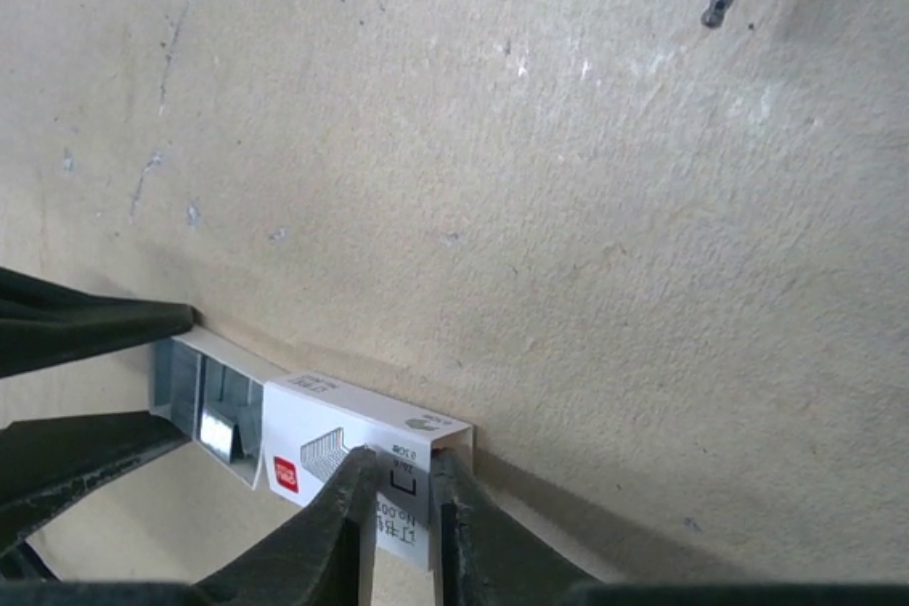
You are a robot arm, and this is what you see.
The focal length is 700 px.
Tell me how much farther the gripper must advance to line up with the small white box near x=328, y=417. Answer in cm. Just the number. 1.3
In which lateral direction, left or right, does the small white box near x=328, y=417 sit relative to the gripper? left
